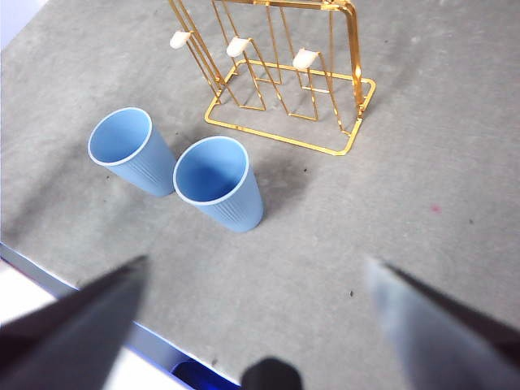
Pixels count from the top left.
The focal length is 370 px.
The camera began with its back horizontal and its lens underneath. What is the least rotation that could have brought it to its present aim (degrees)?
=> 31
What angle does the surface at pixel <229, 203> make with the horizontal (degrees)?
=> 87
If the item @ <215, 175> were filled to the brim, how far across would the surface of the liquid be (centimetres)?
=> 7.8
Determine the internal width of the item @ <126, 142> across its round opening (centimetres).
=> 7.6
